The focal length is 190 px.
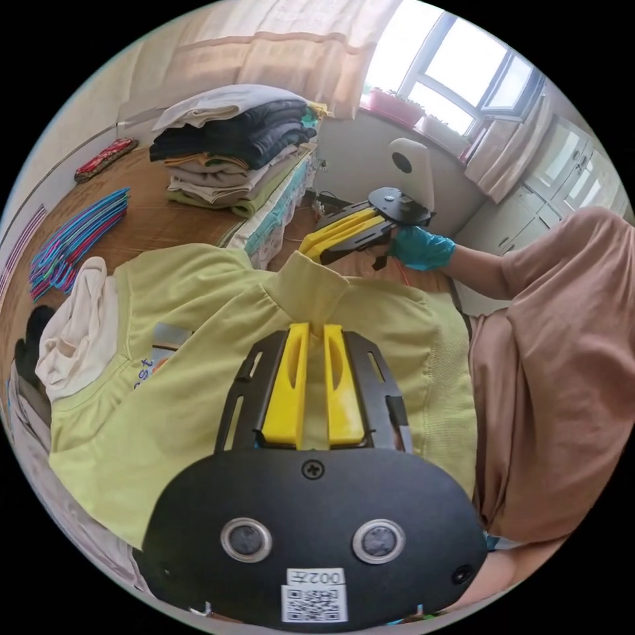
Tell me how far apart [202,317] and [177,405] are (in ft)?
0.431

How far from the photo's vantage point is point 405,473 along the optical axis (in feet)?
0.138

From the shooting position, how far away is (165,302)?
0.256 m

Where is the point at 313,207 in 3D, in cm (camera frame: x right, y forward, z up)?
(-6.4, 150.9, 105.1)

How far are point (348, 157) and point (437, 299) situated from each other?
160.0 centimetres

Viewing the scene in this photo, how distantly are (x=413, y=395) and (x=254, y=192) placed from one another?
1.981 ft

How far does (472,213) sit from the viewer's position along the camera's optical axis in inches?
53.17

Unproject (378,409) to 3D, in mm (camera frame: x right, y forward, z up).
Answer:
(23, 68, -34)

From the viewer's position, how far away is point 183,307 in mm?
244

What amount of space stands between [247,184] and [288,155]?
37.2cm

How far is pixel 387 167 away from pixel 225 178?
1497 millimetres

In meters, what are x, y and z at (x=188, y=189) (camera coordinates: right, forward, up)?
(-0.396, 0.387, 0.400)

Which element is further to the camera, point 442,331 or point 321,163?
point 321,163

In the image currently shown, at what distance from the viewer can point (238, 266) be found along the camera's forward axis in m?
0.344

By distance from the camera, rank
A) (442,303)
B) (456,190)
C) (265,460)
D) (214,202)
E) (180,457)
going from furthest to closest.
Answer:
(456,190) > (214,202) > (442,303) > (180,457) > (265,460)

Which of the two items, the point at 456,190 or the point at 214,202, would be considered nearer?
the point at 214,202

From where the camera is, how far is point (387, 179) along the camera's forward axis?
1291mm

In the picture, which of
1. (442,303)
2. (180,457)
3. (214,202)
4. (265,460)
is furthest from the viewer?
(214,202)

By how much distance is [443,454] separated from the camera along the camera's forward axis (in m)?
0.181

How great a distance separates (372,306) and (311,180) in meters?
1.454

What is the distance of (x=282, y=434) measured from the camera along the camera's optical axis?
61 mm

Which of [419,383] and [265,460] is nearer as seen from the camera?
[265,460]

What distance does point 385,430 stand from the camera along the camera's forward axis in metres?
0.060
